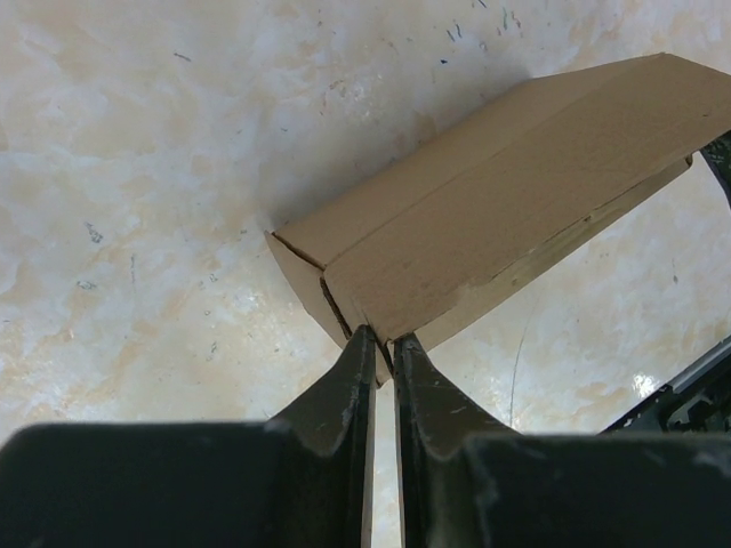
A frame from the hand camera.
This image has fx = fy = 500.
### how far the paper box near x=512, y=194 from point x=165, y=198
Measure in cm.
16.2

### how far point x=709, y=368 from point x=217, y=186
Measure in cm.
41.3

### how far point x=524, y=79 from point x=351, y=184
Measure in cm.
12.1

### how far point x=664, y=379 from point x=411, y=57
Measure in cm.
32.5

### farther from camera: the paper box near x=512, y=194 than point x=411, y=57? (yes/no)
no

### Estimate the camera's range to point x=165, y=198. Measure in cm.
24.0

